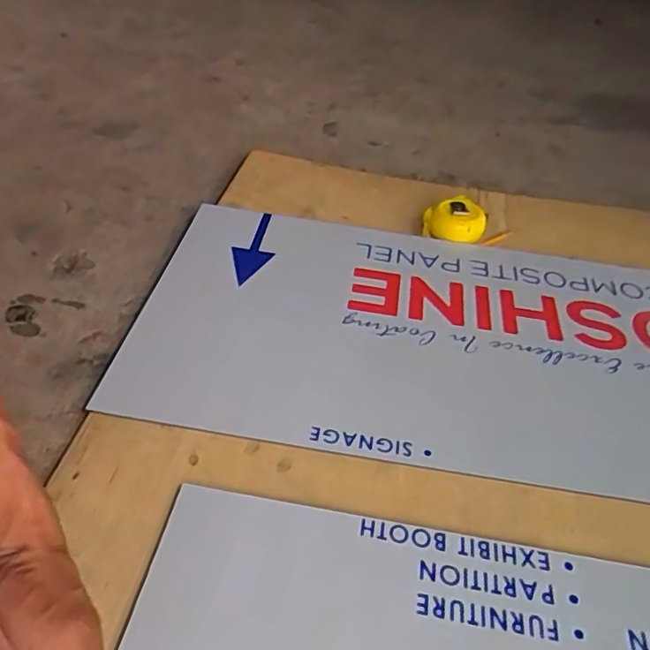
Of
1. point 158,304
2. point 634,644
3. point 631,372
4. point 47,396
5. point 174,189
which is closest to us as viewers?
point 634,644

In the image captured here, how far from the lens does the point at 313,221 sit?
774 millimetres

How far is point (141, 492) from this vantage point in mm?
483

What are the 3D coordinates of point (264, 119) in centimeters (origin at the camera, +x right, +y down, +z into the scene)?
(-11.3, -38.3, 106.4)

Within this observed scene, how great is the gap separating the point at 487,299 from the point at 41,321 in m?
0.513

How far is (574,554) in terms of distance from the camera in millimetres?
463

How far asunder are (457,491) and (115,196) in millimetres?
633

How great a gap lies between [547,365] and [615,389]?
80 millimetres

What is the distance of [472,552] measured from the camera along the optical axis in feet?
1.501

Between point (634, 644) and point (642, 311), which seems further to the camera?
point (642, 311)

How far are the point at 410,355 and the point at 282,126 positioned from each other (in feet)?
1.883

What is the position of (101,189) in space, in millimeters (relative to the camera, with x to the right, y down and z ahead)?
(-332, -201, 846)

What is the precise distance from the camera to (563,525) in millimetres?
481

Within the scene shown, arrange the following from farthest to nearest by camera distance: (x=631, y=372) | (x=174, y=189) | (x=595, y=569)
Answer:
1. (x=174, y=189)
2. (x=631, y=372)
3. (x=595, y=569)

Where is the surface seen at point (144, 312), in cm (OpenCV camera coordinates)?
(-21.6, -1.5, 68.1)

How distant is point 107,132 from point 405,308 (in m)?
0.661

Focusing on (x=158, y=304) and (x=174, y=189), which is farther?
(x=174, y=189)

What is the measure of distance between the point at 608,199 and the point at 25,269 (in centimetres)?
83.6

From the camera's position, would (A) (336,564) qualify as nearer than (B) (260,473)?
Yes

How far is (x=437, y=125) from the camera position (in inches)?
40.06

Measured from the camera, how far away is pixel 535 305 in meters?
0.684

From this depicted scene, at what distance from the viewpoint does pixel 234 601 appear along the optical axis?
446mm

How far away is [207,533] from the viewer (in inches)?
18.14
